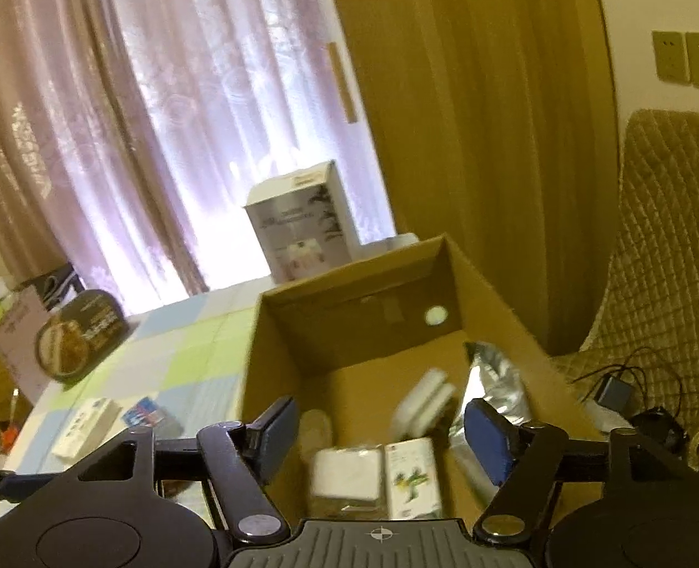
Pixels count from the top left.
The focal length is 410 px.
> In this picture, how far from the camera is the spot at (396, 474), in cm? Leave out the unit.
32.2
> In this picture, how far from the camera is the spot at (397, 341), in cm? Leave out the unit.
49.1
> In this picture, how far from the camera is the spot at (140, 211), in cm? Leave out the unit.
152.3
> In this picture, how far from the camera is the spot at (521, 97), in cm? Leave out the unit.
66.3
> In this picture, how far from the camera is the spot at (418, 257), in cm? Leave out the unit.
44.3
